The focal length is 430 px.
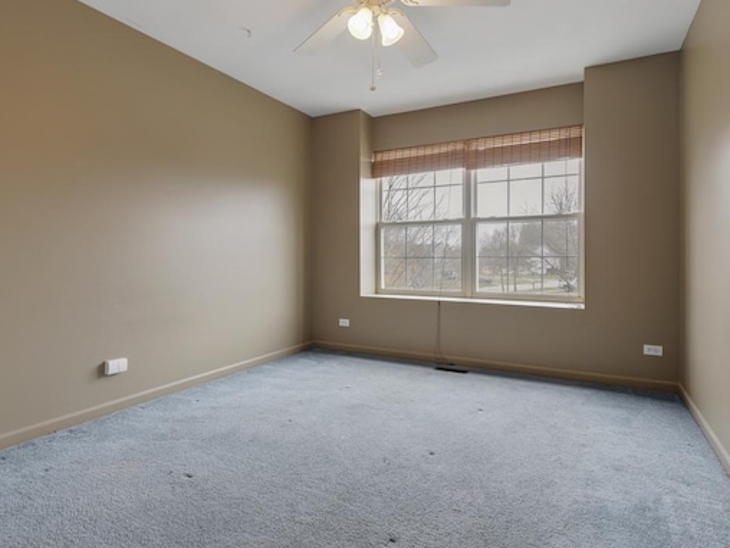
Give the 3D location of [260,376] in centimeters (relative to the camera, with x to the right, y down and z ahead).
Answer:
(-93, 91, 379)

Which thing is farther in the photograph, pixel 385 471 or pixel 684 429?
pixel 684 429

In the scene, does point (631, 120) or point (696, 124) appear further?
point (631, 120)

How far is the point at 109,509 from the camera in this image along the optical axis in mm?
1774

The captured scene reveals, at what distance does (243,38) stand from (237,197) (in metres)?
1.33

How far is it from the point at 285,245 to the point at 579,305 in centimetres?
291

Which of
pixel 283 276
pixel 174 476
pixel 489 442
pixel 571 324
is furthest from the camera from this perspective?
pixel 283 276

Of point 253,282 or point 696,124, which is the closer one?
point 696,124

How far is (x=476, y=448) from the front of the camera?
94.4 inches

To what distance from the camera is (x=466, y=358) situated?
13.8 ft

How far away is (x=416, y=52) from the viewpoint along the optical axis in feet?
8.89

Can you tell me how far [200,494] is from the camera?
75.0 inches

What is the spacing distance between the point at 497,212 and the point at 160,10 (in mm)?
3321

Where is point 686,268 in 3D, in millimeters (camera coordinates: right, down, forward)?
(2348, -43, 3155)

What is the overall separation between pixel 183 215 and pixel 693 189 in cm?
370

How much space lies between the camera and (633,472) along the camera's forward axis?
214 centimetres

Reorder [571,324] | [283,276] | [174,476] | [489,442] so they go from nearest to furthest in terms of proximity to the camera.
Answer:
[174,476], [489,442], [571,324], [283,276]

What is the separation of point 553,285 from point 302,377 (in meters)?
2.52

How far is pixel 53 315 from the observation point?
255 cm

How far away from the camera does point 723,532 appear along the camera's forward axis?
5.50ft

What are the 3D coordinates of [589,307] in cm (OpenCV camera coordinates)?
(192, 28, 367)

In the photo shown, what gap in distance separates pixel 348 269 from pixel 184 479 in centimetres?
296

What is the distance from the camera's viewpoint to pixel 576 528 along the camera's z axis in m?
1.69
